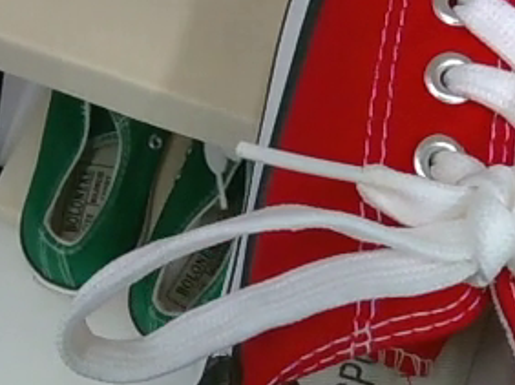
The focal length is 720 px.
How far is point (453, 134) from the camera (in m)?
0.12
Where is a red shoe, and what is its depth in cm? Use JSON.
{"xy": [409, 287], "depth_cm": 10.9}
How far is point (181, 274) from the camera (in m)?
0.36
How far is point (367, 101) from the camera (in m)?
0.12
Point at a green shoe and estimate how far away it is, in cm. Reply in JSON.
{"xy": [84, 214], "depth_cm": 35.6}
